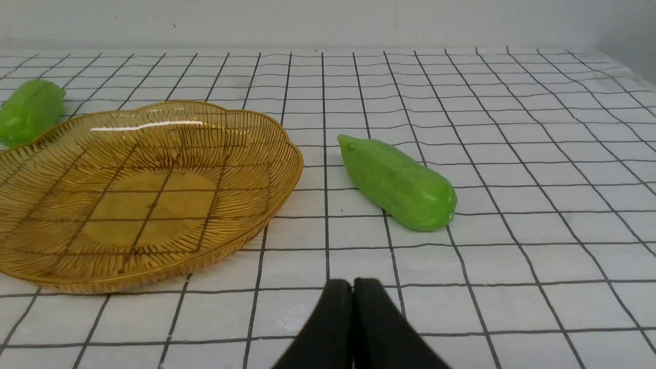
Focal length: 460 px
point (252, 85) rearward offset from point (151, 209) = 22.5 centimeters.
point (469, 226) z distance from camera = 36.6 centimeters.
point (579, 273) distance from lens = 32.5 centimeters.
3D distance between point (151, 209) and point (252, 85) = 27.6 centimeters.
